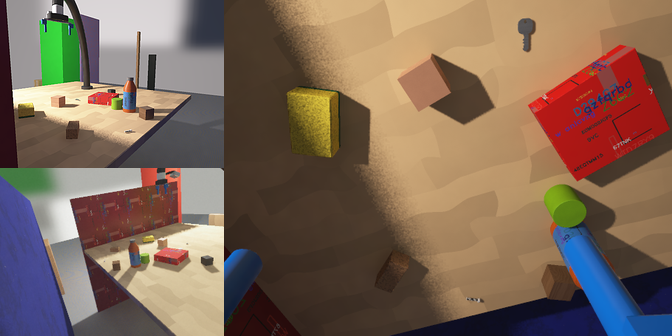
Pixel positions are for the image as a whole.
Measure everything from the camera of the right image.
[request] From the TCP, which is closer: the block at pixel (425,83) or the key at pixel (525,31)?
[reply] the block
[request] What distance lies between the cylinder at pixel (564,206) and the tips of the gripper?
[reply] 16in
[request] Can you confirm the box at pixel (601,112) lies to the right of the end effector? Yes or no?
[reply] yes
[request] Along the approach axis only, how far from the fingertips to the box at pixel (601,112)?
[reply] 12in
